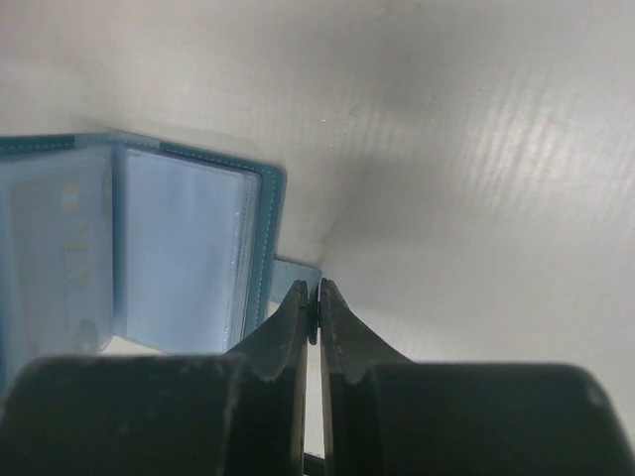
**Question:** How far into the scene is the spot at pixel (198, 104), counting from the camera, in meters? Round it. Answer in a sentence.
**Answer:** Relative to the camera, the spot at pixel (198, 104) sits at a depth of 0.17 meters.

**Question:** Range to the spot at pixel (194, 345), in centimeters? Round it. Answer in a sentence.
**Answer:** From where the picture was taken, the spot at pixel (194, 345) is about 19 centimeters away.

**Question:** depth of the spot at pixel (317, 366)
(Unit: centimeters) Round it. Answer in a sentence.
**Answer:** In this image, the depth of the spot at pixel (317, 366) is roughly 19 centimeters.

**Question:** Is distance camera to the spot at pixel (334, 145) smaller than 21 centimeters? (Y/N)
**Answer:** Y.

